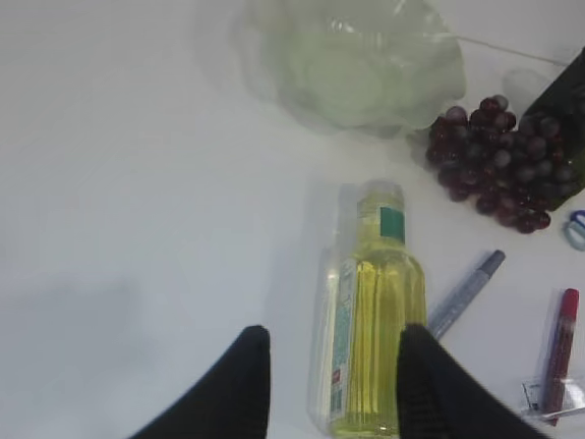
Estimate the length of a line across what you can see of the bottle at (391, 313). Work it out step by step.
Real span ≈ 6.5 cm
Edges: (337, 307), (425, 317)
Span in the image = √((425 − 337)² + (317 − 307)²) = 89 px
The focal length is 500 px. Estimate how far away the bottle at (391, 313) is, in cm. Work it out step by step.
Depth = focal length × real span ÷ span in the image = 500 × 6.5 ÷ 89 = 36.5 cm
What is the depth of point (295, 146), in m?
0.473
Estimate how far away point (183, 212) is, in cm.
40.9
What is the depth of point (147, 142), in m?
0.431
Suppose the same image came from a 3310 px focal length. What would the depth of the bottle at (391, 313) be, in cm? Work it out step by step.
Depth = focal length × real span ÷ span in the image = 3310 × 6.5 ÷ 89 = 241.7 cm
